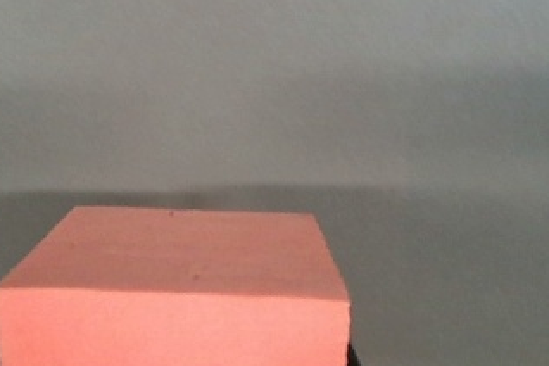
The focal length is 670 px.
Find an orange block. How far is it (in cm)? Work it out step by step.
Pixel: (171, 342)
Endpoints: (0, 365), (344, 365)
Apparent span = 344 - 0 = 344 px
True span ≈ 6.0 cm
Distance = focal length * true span / apparent span = 670 * 6.0 / 344 = 11.7 cm
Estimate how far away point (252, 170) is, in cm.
23.5
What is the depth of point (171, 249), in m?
0.137
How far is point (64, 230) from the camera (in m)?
0.148
